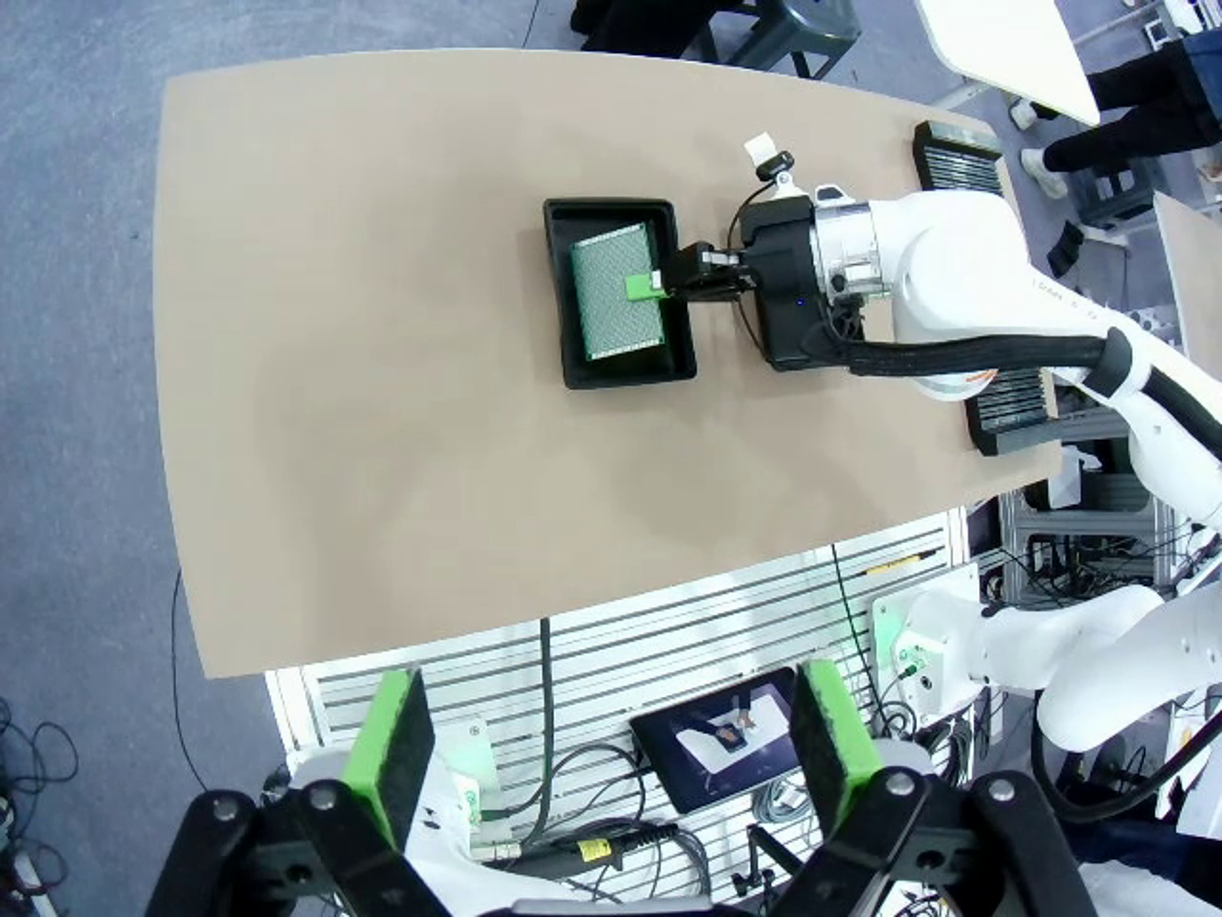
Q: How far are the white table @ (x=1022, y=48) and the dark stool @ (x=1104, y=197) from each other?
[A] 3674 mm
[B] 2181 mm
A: B
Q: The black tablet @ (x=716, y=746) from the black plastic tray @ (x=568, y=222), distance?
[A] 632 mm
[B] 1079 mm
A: A
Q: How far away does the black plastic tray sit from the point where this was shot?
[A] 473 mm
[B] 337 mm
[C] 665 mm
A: C
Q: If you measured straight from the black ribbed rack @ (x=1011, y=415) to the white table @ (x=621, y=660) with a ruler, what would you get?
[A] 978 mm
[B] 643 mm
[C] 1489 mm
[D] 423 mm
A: B
